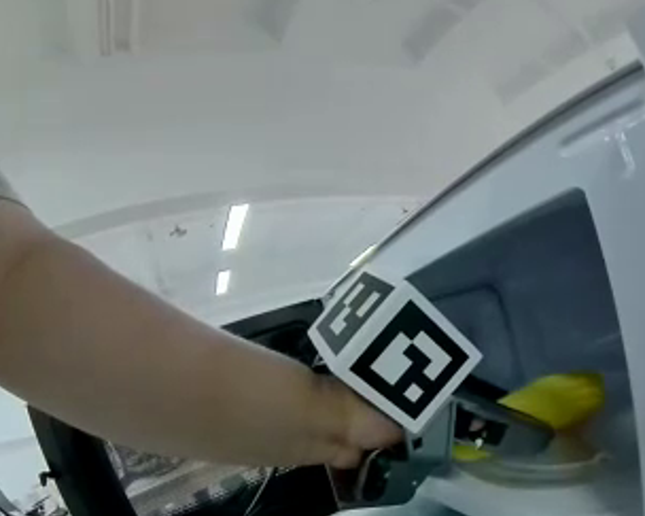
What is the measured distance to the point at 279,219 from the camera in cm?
479.2

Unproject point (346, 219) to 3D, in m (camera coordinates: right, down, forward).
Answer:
(0.349, -0.572, 5.025)

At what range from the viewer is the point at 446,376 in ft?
0.523

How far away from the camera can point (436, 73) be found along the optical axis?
11.281ft

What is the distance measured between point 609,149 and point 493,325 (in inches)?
15.27

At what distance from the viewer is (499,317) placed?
1.364 ft

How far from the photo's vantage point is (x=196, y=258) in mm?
5242

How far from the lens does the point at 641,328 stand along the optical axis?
0.249ft

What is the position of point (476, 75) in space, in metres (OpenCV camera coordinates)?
(1.588, -2.245, 3.489)

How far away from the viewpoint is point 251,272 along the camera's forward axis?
5642 millimetres

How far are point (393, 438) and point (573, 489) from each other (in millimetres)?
130

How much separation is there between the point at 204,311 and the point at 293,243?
6.839 ft

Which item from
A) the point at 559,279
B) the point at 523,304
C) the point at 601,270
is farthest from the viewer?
the point at 523,304

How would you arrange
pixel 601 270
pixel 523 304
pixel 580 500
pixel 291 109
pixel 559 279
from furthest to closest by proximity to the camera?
pixel 291 109, pixel 523 304, pixel 559 279, pixel 601 270, pixel 580 500

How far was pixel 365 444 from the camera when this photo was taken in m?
0.186

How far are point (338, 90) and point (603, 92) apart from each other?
3100 millimetres

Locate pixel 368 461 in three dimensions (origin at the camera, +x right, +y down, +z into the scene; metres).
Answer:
(0.024, 0.137, 0.189)

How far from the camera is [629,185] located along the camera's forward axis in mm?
80

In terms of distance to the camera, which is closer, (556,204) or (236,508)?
(556,204)

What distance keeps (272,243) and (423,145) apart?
282.6 cm

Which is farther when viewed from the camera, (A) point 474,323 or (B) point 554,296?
(A) point 474,323

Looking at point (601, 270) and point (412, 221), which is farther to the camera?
point (601, 270)

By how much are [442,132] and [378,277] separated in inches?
134.80
